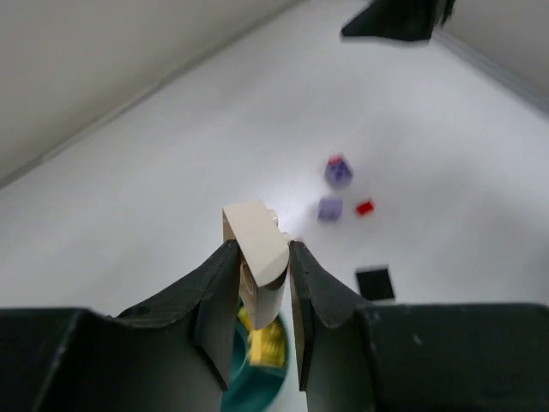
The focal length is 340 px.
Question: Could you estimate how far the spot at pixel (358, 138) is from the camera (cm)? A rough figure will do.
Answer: The depth is 56 cm.

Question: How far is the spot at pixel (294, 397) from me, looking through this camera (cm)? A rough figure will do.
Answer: That's 41 cm.

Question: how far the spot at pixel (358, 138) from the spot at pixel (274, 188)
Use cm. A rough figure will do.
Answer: Estimated: 17 cm.

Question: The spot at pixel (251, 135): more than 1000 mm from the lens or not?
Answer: no

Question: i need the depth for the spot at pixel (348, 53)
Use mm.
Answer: 640 mm, roughly.

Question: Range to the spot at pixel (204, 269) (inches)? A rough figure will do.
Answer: I'd estimate 4 in.

